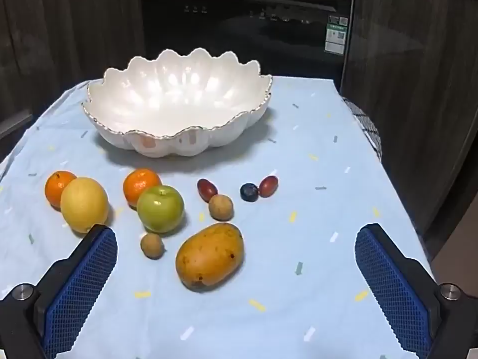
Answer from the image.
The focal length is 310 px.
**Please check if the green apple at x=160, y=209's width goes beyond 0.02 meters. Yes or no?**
yes

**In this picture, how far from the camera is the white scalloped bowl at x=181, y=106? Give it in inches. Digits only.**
20.4

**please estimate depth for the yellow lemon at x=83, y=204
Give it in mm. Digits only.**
273

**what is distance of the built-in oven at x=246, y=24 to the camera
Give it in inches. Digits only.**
27.4

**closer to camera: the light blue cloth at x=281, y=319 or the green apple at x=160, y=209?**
light blue cloth

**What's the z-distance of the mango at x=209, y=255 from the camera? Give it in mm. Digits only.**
242

